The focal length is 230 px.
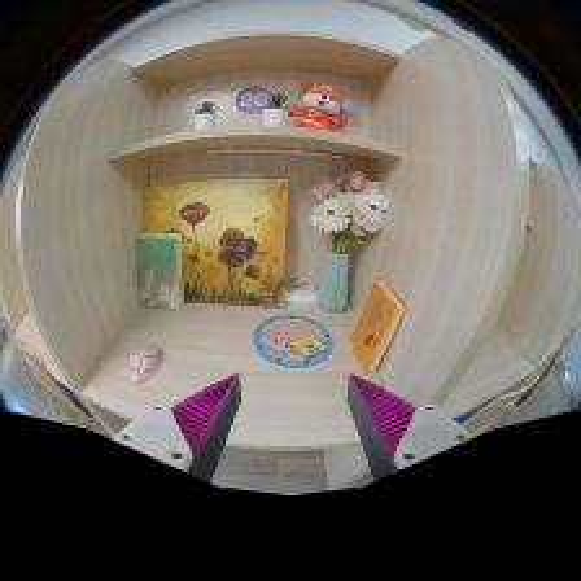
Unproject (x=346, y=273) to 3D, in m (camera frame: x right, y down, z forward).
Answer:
(0.164, -0.048, 0.661)

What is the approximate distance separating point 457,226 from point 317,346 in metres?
0.446

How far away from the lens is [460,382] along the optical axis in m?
0.283

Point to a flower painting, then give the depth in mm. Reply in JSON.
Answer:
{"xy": [219, 239], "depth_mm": 662}

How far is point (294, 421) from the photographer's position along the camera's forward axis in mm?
387

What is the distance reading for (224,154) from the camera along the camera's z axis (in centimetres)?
60.7

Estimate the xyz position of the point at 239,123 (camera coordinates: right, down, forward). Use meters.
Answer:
(-0.159, -0.519, 0.551)

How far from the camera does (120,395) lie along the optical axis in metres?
0.354

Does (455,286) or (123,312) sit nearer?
(455,286)

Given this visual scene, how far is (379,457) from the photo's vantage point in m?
0.071

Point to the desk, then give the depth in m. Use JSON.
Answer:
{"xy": [260, 390], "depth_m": 0.450}

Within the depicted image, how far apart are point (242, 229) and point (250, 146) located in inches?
10.12

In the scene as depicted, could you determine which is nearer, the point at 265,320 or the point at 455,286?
the point at 455,286

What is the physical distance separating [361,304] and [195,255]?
1.777 feet

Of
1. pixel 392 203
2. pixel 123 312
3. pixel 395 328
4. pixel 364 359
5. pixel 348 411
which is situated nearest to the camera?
pixel 348 411

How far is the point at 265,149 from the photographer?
57.4 cm

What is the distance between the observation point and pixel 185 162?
0.606 m

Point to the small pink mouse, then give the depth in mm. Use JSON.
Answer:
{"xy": [146, 364], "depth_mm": 424}

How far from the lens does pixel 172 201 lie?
621 mm

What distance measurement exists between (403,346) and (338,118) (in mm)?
617
